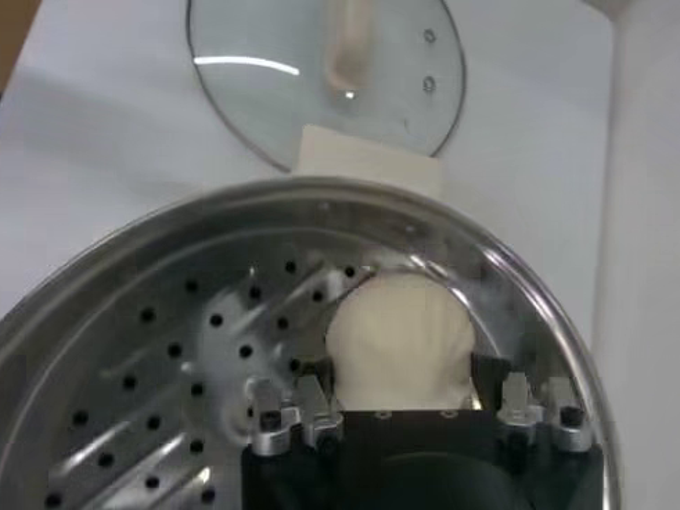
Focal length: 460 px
Prompt: How far is point (x=190, y=358) from where the picture was taken (cm)?
Response: 24.5

Prompt: Tell me if point (x=585, y=338) is nearer to the camera than 100cm.
Response: yes

Prompt: Tell which is farther away: point (x=571, y=209) or the tray at (x=146, y=401).
Response: point (x=571, y=209)

Prompt: Tell me the distance between the camera and point (x=315, y=211). [cm]
Response: 24.1

Prompt: Camera distance of point (x=117, y=272) (cm)?
Response: 21.3

Prompt: What's the depth to point (x=640, y=187) (cm)?
Response: 48.9

Prompt: At what distance from the camera does point (x=140, y=67) appear (cm)?
Response: 41.5

Prompt: If you stretched a string from the tray at (x=146, y=401) straight to point (x=571, y=209), how long would it be (cm)?
Response: 47.0

